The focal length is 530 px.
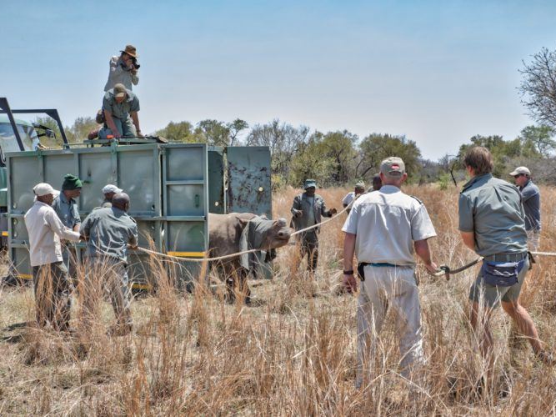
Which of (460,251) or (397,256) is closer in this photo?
(397,256)

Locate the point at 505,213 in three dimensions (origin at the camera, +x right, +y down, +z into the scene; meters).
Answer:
(1.87, 0.04, 4.42)

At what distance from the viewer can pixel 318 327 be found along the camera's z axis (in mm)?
3579

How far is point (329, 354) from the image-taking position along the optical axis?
11.4 feet

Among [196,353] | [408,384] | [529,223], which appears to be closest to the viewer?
[408,384]

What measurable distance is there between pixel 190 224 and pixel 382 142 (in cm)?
3476

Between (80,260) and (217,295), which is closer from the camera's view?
(217,295)

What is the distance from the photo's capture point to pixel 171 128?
119ft

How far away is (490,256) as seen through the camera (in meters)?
4.46

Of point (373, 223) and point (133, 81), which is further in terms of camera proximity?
point (133, 81)

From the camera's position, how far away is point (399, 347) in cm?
369

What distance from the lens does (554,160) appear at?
24269mm

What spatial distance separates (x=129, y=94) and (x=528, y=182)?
247 inches

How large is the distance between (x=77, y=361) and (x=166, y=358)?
0.70m

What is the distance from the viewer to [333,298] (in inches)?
150

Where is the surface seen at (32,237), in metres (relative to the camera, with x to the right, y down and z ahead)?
(-2.78, 0.33, 6.04)

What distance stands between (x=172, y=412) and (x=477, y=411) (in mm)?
1807

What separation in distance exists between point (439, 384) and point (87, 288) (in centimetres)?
314

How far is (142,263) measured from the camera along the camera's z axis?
7.52m

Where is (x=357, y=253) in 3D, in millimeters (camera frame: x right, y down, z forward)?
(655, 369, 4429)

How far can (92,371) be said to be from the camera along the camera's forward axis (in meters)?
4.18

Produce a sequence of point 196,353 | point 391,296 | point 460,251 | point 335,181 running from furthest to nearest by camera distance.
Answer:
1. point 335,181
2. point 460,251
3. point 196,353
4. point 391,296

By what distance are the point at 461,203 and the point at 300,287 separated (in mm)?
1852
